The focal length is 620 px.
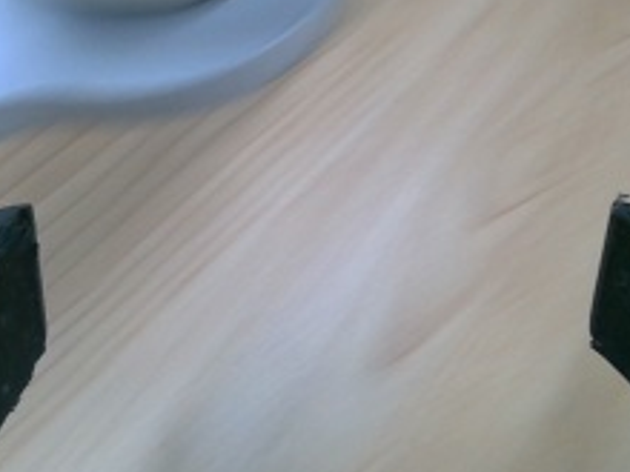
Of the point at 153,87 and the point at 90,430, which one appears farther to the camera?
the point at 153,87

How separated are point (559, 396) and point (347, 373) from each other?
0.05 meters

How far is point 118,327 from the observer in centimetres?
16.3

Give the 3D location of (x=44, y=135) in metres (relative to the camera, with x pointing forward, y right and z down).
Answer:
(0.192, -0.089, -0.033)

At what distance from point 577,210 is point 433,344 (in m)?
0.06

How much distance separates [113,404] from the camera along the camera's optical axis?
0.501 feet

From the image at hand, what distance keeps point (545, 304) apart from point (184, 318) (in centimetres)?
9.7

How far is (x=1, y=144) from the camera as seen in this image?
19.0 centimetres

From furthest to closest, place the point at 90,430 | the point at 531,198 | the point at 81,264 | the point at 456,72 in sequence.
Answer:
1. the point at 456,72
2. the point at 531,198
3. the point at 81,264
4. the point at 90,430

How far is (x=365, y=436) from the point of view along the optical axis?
15.4 centimetres

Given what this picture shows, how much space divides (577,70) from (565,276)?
0.272ft

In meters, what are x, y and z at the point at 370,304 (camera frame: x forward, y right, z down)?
(0.172, 0.014, 0.018)

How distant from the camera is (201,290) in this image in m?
0.17

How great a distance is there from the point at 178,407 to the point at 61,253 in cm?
5.7

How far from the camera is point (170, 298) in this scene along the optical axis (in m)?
0.17

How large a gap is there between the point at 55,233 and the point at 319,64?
0.347ft

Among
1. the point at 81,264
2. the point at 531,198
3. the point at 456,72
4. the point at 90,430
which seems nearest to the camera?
the point at 90,430

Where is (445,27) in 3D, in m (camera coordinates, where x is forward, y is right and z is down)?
(0.229, 0.047, -0.077)

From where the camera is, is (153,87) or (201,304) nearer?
(201,304)

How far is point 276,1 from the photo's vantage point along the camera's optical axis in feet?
0.69

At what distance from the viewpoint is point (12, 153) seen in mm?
188

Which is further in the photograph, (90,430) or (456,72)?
(456,72)

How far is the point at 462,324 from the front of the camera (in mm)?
171
